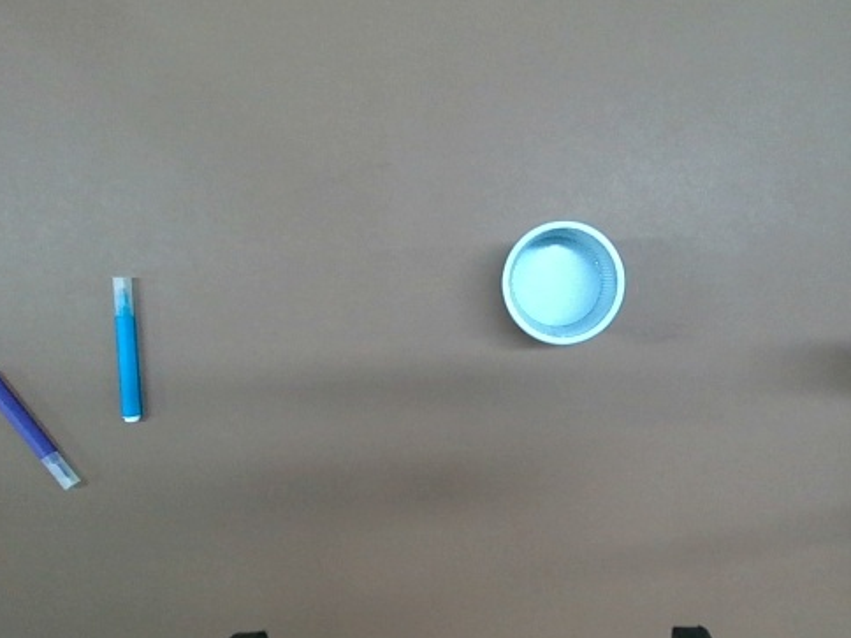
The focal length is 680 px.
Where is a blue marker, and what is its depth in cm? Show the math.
Location: (129, 348)
Opposite edges: (122, 277), (133, 423)
Size in the image = √((133 - 122)² + (423 - 277)²) = 146 px
Physical size ≈ 13.2 cm
Depth = focal length × physical size / size in the image = 680 × 13.2 / 146 = 61.5 cm
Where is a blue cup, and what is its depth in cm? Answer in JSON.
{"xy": [565, 283], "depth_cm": 58.0}
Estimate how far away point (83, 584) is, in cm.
66.1
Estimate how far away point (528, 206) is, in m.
0.583
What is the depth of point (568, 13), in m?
0.555
